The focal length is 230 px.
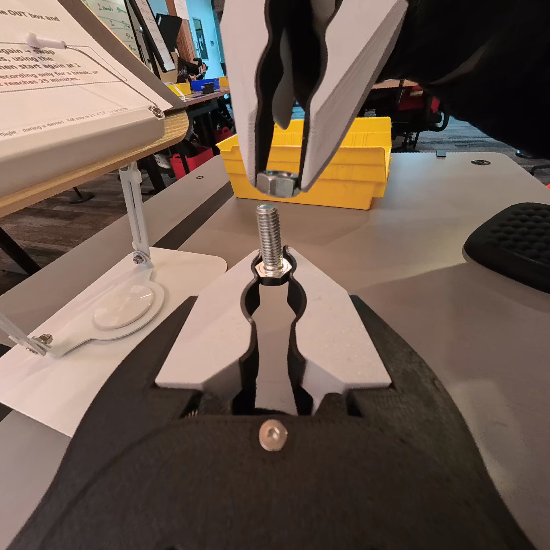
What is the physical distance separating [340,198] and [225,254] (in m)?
0.221

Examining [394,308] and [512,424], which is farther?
[394,308]

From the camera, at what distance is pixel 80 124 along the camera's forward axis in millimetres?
152

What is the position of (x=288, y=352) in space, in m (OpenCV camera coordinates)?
(0.005, 0.027, 0.079)

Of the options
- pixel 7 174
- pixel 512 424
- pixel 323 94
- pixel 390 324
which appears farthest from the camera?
pixel 390 324

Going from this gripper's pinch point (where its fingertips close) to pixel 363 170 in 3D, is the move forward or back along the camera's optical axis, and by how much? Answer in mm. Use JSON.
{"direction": "forward", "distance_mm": 199}

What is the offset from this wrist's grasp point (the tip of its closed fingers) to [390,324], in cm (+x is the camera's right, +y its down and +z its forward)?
(11.5, 6.5, 7.8)

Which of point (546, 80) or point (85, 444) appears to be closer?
point (85, 444)

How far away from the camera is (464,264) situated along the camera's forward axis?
11.11 inches

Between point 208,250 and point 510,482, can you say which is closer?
point 510,482

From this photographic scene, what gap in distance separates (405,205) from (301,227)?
0.632 feet

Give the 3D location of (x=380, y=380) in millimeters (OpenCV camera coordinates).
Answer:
(29, 29, 64)

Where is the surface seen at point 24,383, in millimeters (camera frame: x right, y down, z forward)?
(-228, 99, 211)

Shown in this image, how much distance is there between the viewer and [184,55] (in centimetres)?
337.6

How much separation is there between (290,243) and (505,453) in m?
0.286

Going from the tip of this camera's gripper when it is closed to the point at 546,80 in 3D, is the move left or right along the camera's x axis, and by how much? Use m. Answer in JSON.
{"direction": "right", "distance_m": 0.194}

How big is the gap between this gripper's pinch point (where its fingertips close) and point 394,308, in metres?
0.164

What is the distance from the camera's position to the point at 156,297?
27.4 centimetres

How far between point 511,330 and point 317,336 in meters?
0.249

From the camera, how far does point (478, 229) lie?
0.308 m

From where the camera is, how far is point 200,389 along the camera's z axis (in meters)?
0.062

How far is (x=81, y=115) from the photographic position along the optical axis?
17.1 centimetres

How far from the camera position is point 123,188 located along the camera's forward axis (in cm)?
24.2

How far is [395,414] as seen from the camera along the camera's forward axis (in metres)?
0.056

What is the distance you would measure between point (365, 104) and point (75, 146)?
1.938 meters

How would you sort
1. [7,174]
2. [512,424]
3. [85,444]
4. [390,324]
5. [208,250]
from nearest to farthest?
1. [85,444]
2. [7,174]
3. [512,424]
4. [390,324]
5. [208,250]

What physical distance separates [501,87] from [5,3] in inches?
15.02
